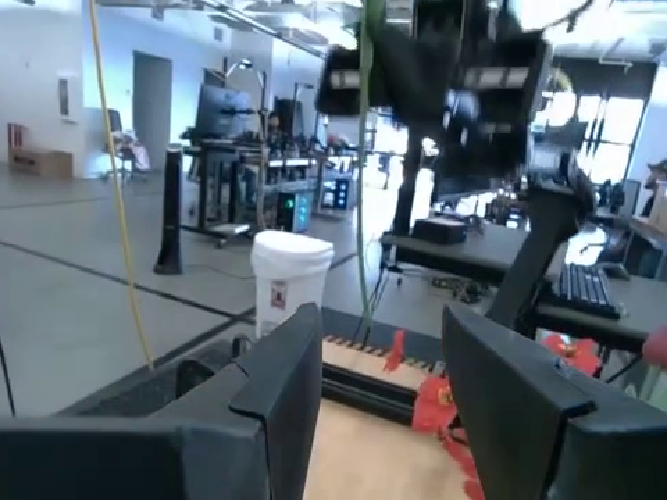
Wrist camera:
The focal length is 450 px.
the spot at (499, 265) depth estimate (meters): 1.13
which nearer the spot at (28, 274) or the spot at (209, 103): spot at (28, 274)
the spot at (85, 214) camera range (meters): 4.89
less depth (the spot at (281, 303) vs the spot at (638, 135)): spot at (281, 303)
